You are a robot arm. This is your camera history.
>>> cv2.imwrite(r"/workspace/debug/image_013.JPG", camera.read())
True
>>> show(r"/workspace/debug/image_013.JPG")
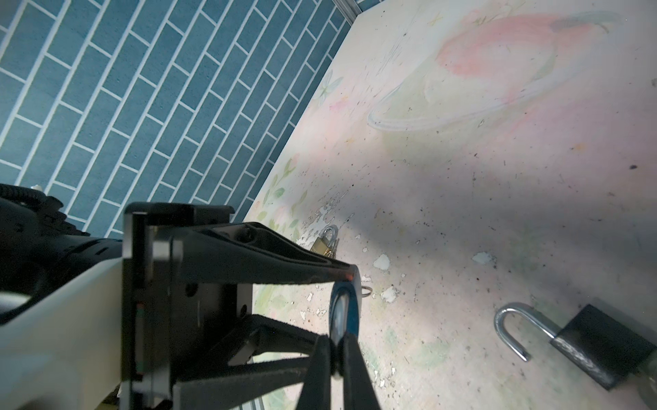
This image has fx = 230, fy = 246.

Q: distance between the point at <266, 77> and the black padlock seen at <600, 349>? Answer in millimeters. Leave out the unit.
734
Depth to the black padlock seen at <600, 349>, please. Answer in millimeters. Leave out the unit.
128
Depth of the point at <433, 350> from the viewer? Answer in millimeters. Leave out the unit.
196
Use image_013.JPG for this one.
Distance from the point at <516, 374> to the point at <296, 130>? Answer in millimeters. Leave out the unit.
603
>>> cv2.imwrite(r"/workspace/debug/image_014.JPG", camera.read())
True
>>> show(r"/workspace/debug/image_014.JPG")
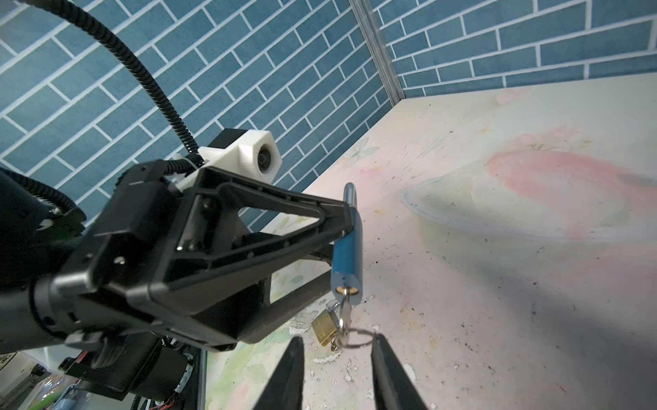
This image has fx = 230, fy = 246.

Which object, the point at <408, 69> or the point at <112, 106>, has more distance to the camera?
point at <408, 69>
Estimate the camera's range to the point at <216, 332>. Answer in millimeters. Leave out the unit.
116
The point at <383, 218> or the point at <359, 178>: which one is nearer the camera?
point at <383, 218>
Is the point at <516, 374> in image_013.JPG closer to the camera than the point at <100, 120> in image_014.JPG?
Yes.
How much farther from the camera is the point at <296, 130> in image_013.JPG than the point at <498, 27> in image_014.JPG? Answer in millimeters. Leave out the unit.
206
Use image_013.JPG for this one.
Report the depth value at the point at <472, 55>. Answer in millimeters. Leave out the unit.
289
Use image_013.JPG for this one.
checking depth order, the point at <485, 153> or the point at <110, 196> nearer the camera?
point at <485, 153>
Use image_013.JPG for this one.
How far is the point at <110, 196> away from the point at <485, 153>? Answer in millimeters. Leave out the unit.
759
